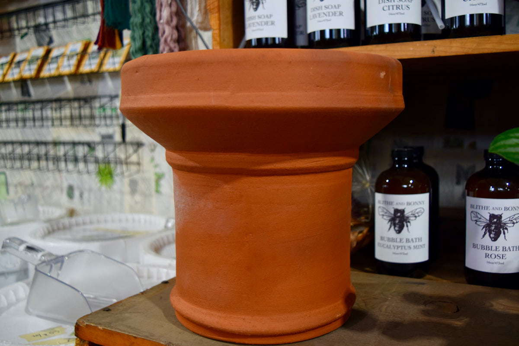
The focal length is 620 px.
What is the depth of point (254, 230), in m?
0.618
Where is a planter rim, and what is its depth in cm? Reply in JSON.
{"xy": [262, 80], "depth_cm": 57.1}
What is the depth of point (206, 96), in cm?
57.4
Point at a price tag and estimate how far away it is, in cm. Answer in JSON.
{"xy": [43, 334], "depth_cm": 84.9}
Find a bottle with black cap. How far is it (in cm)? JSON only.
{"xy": [402, 217], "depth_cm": 83.3}
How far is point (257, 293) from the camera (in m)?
0.623
